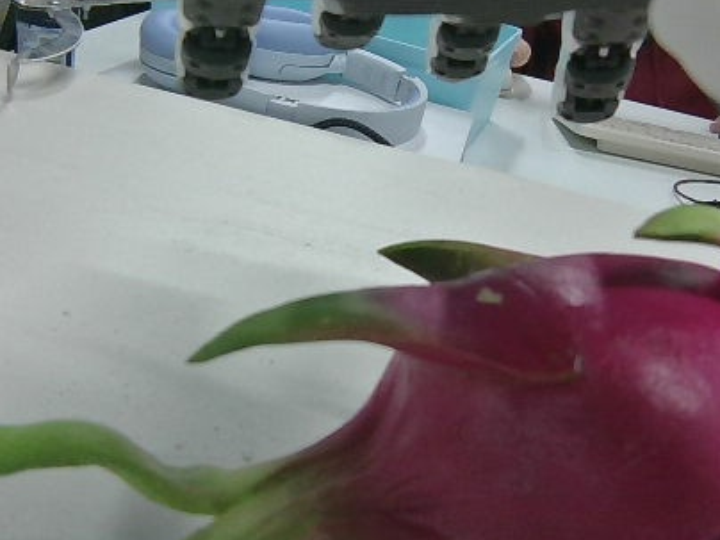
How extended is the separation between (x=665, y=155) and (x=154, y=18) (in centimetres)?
56.5

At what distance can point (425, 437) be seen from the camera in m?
0.155

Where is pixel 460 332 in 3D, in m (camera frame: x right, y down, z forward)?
(0.018, 0.011, 0.151)

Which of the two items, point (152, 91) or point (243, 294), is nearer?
point (243, 294)

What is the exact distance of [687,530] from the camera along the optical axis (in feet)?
0.444

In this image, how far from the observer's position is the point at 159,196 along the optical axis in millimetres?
382

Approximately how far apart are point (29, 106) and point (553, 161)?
1.721 ft

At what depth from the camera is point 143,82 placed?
0.573 meters

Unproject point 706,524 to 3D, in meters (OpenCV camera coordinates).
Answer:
(0.056, 0.041, 0.135)

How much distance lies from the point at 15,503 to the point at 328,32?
14.2 centimetres

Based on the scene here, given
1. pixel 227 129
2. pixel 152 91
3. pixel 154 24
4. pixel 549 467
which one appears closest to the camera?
pixel 549 467

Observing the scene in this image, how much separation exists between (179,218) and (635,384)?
263mm

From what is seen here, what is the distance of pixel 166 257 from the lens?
0.336 meters

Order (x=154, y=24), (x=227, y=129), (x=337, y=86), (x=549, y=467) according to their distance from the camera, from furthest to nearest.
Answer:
(x=337, y=86)
(x=154, y=24)
(x=227, y=129)
(x=549, y=467)

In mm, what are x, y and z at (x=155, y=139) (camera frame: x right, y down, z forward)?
(-109, -70, 442)

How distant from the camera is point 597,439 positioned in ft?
0.461

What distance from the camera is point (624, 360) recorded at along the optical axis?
0.144 m

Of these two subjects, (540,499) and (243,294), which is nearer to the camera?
(540,499)

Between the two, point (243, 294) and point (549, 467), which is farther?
point (243, 294)

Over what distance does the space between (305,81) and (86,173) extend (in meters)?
0.304

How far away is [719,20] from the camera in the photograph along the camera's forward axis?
0.258 ft

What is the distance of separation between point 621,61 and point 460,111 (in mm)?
527

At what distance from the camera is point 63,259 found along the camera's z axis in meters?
0.320
